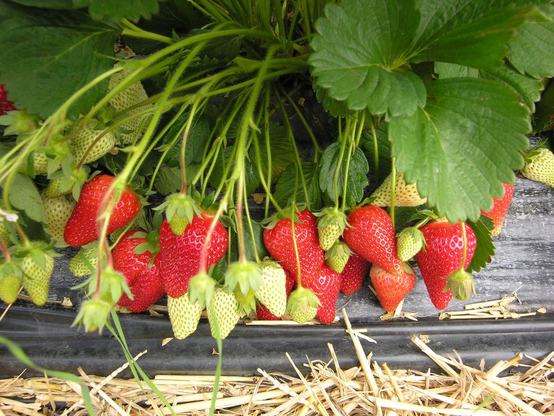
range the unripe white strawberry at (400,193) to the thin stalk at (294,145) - 2.8 inches
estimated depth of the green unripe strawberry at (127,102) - 12.2 inches
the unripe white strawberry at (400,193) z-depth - 12.6 inches
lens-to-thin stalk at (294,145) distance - 12.9 inches
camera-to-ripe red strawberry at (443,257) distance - 12.7 inches
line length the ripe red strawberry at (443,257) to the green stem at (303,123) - 4.9 inches
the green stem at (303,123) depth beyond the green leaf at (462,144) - 3.5 inches
